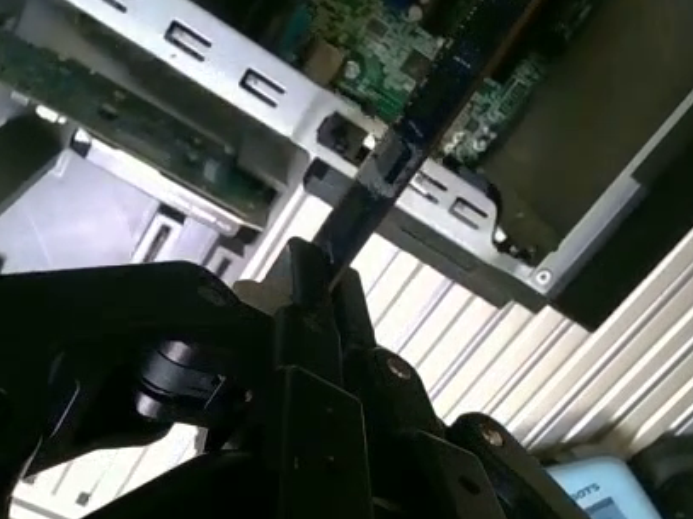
The camera depth at the ram at pixel [429, 99] is 139 mm.
The depth of pixel [164, 276] is 108 mm.
From the look of it, pixel [177, 114] is 336 mm from the camera.
In this image, the depth of pixel [463, 419] is roughly 114 mm.
